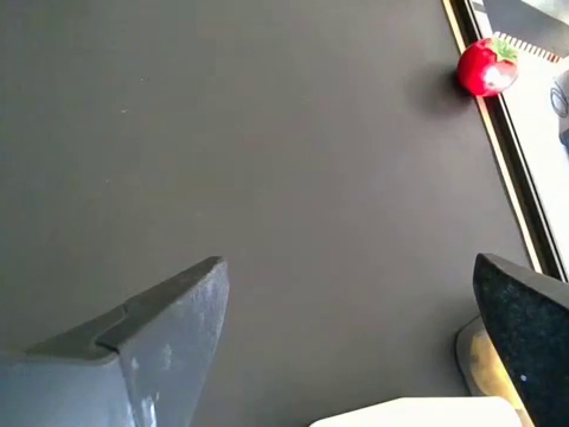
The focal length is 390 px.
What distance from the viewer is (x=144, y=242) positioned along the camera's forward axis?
25.4 cm

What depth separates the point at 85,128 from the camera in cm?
25.8

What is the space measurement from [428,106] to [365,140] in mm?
122

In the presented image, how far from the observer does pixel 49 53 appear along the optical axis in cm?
26.1

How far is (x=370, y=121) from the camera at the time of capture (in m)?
0.39

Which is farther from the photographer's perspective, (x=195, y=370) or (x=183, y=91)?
(x=183, y=91)

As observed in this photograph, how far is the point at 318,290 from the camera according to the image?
0.994 feet

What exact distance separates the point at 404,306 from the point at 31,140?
307mm

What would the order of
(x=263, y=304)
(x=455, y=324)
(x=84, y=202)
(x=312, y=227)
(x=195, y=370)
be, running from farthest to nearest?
(x=455, y=324), (x=312, y=227), (x=263, y=304), (x=84, y=202), (x=195, y=370)

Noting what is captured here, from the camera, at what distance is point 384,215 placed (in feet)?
1.17

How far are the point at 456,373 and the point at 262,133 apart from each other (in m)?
0.28

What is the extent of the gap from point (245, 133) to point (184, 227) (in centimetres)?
9.4

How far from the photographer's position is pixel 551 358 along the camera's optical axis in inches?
2.92

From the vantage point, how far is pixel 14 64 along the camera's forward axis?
24.9 cm

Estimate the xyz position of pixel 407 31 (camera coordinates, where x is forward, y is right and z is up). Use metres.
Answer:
(0.461, 0.152, 0.225)

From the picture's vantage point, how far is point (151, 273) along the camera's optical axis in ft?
0.82

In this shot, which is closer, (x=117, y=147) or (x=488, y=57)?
(x=117, y=147)

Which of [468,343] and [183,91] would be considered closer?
[183,91]

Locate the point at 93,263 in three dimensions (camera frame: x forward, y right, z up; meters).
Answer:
(0.238, -0.115, -0.030)

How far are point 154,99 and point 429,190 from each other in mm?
279

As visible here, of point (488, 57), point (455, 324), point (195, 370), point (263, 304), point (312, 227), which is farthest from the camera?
point (488, 57)

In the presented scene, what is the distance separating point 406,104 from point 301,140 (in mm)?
157

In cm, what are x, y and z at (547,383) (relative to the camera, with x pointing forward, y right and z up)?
(7.5, 5.4, -3.5)
